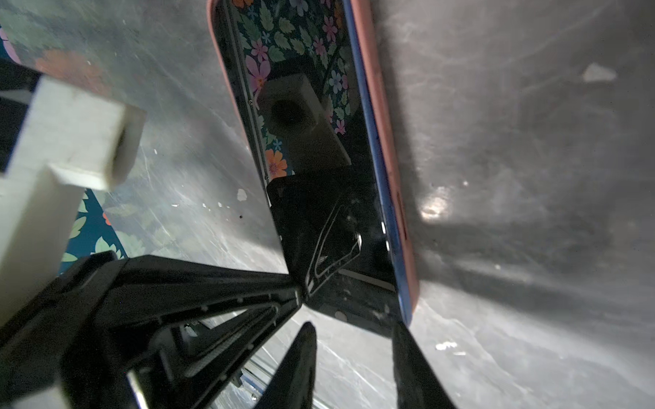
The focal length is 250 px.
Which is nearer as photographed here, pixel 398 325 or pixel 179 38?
pixel 398 325

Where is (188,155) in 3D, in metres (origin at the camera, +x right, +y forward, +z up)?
(-0.107, 0.201, 0.036)

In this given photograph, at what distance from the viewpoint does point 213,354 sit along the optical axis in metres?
0.14

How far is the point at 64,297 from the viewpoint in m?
0.11

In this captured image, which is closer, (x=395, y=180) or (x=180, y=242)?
(x=395, y=180)

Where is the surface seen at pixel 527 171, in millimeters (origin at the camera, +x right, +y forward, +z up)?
(61, 68, 9)

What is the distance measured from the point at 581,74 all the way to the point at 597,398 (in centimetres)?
10.6

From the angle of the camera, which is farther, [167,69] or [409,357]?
[167,69]

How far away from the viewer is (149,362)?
0.347 ft

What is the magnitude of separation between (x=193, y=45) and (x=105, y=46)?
0.13 meters

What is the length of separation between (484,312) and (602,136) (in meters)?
0.07

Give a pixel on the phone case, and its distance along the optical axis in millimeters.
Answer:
(376, 95), 81 millimeters

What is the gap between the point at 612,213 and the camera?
6.0 centimetres

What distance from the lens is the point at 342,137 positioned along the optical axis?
3.63 inches

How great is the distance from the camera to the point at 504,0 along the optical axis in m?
0.06

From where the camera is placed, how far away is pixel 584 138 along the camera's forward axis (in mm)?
58

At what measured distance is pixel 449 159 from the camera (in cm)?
8.1

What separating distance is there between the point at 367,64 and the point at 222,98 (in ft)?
0.33
